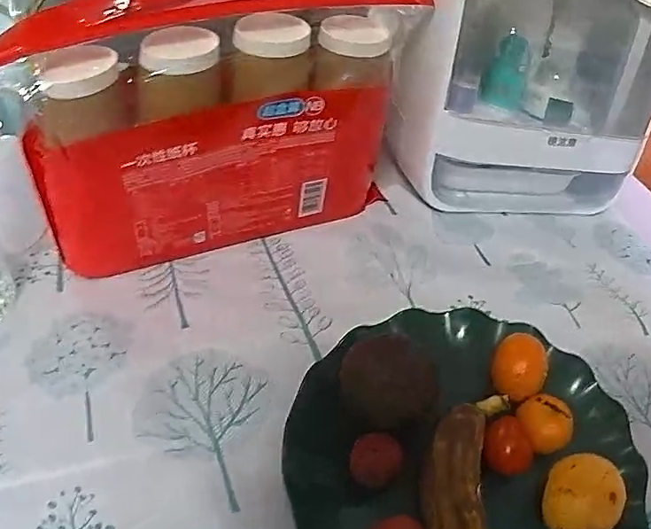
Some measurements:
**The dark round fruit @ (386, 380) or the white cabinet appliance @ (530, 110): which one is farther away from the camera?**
the white cabinet appliance

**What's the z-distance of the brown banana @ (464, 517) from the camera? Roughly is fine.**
10 inches

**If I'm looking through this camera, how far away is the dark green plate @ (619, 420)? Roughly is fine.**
13 inches

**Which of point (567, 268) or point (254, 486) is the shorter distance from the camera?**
point (254, 486)

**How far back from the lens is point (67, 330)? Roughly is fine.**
16 inches

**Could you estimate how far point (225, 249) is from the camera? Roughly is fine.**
19 inches

